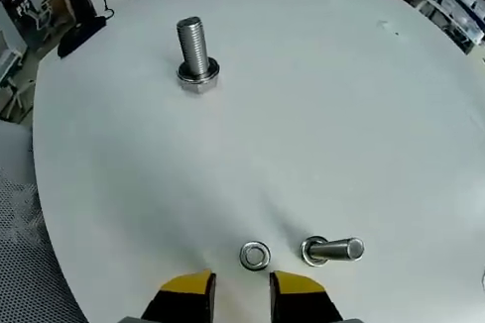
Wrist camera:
Question: What's the grasp width for the small metal washer at (251, 247) in centimeters? Answer in a sentence.
Answer: It measures about 2 cm.

Question: In this picture, how far from the camera is the small metal washer at (251, 247) in centimeters? Answer in a sentence.
Answer: I'd say 13 cm.

